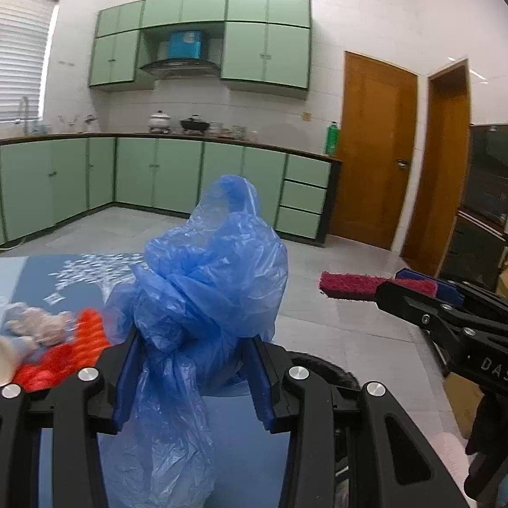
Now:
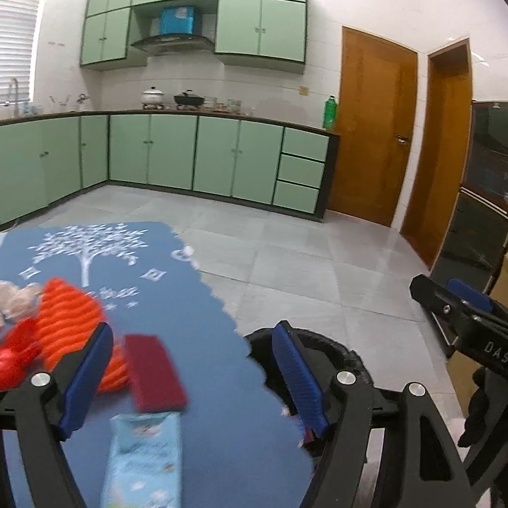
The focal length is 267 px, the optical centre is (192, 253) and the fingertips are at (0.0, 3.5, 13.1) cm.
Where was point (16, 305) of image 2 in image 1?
[48, 330]
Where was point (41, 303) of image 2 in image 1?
[76, 331]
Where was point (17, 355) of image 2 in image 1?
[55, 375]
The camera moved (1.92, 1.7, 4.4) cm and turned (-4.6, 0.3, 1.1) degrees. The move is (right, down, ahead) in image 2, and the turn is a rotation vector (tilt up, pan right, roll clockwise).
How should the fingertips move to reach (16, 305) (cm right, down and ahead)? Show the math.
Same point in image 1: (48, 330)
Lens distortion: too large to triangulate
Estimated depth ~ 24.0 cm
Right of the camera ~ -19.2 cm
Down from the camera ~ 5.7 cm
Offset = (right, down, depth) - fingertips = (-19.2, 5.7, 24.0) - (0.0, 3.5, 13.1) = (-19.2, 2.2, 10.9) cm
If I closed now, would that point be between the fingertips? no
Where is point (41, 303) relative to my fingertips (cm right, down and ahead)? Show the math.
Same point in image 1: (76, 331)
Lens distortion: too large to triangulate
Estimated depth ~ 21.4 cm
Right of the camera ~ -13.9 cm
Down from the camera ~ 4.7 cm
Offset = (right, down, depth) - fingertips = (-13.9, 4.7, 21.4) - (0.0, 3.5, 13.1) = (-13.9, 1.2, 8.3) cm
If I closed now, would that point be between the fingertips? no
